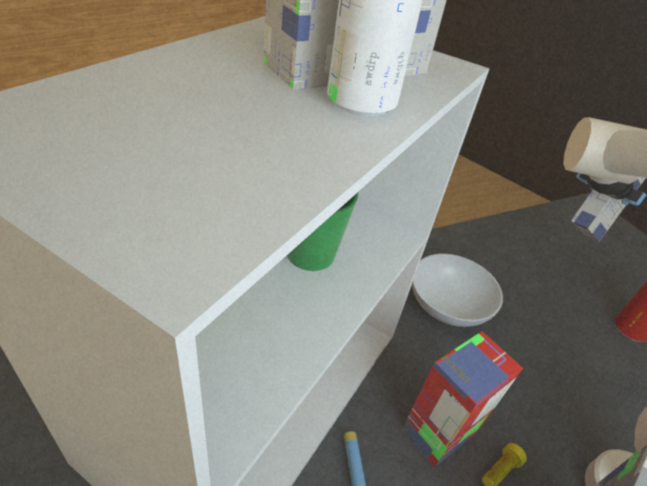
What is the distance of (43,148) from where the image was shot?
0.950 ft

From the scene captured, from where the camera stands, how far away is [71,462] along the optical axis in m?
0.577

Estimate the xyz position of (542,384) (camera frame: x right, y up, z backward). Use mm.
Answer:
(374, -241, -784)

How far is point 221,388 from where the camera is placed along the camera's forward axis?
439 mm

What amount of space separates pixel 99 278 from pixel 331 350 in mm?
309

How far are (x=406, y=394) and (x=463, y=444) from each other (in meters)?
0.109

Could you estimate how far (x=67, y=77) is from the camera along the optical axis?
366 millimetres

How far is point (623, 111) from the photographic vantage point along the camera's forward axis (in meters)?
2.442

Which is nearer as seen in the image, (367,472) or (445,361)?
(445,361)

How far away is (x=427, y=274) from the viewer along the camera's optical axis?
922mm

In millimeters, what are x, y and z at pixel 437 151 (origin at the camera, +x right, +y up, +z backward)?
(143, 115, -574)

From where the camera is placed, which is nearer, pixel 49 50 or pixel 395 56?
pixel 395 56

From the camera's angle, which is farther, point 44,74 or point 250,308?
point 44,74

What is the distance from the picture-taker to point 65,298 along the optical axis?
25.0cm

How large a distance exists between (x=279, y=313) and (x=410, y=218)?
0.247 m

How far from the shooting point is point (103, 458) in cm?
44.0

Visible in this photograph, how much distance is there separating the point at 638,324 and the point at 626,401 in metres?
0.160
